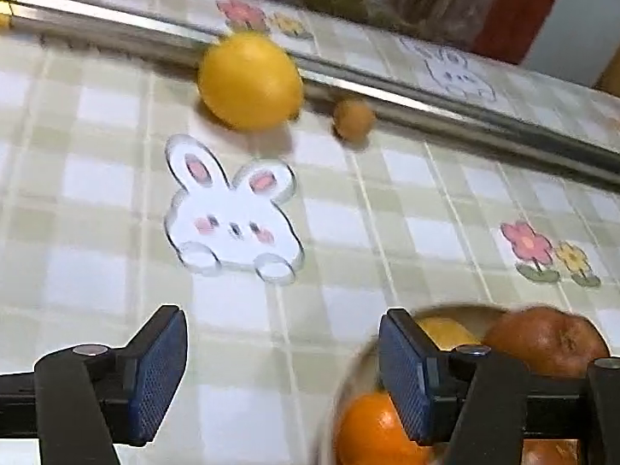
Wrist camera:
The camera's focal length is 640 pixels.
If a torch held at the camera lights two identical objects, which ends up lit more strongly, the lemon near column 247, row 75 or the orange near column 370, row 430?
The orange
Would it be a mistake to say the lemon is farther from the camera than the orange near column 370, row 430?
No
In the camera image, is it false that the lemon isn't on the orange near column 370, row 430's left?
Yes
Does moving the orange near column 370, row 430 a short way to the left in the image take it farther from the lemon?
No
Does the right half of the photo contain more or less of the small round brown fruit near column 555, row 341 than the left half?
More
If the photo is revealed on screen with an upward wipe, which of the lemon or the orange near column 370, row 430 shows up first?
The orange
